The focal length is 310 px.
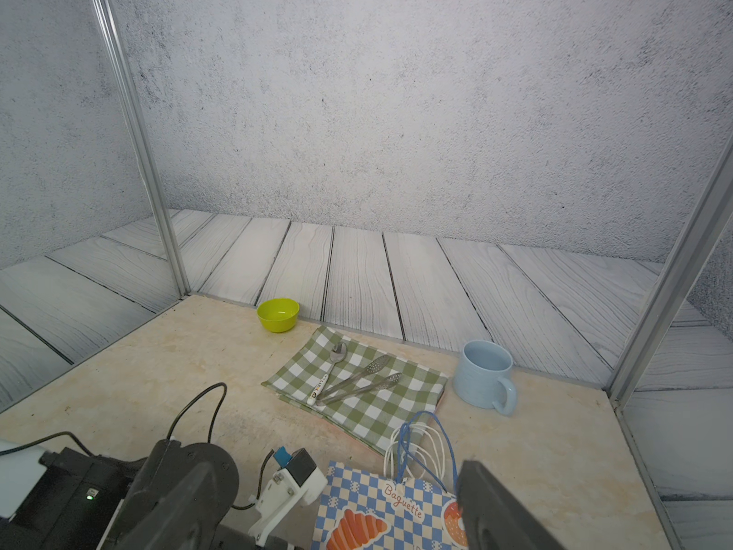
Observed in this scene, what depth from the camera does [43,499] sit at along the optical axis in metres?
0.185

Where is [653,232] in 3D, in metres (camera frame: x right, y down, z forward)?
(0.466, -0.063, 0.550)

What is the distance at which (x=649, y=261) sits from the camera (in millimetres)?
570

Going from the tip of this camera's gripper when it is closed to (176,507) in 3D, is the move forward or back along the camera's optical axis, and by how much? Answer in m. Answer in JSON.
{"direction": "back", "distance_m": 0.025}

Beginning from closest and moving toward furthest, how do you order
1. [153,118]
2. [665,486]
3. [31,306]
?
[665,486] < [31,306] < [153,118]

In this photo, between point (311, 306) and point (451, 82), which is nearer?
point (451, 82)

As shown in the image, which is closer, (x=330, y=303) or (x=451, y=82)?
(x=451, y=82)

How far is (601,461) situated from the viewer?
1.617ft

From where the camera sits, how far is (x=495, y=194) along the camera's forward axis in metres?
0.620

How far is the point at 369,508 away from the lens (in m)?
0.397

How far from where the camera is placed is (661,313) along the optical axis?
1.788 feet

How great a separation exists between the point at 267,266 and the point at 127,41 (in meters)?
0.572

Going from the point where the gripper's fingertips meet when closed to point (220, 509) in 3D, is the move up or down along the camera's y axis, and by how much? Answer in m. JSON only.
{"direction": "down", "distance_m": 0.095}

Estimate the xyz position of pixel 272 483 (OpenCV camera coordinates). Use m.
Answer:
(-0.096, 0.198, 0.296)

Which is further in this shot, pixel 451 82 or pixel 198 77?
pixel 198 77

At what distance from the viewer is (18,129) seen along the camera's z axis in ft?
1.803

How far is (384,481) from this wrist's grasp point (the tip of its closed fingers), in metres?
0.401

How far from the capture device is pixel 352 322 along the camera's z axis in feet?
2.550

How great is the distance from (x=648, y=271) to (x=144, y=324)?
1.083 m

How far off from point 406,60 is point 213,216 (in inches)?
23.26

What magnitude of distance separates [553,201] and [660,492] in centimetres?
43.8

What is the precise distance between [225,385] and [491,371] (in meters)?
0.479

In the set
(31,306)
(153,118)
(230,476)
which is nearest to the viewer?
(230,476)

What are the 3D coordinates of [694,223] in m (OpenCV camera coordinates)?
(0.489, -0.071, 0.512)

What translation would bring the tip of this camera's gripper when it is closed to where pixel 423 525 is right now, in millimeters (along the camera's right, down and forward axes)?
(79, 243, 292)

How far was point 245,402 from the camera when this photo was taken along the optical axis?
55.5cm

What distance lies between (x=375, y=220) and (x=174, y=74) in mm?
559
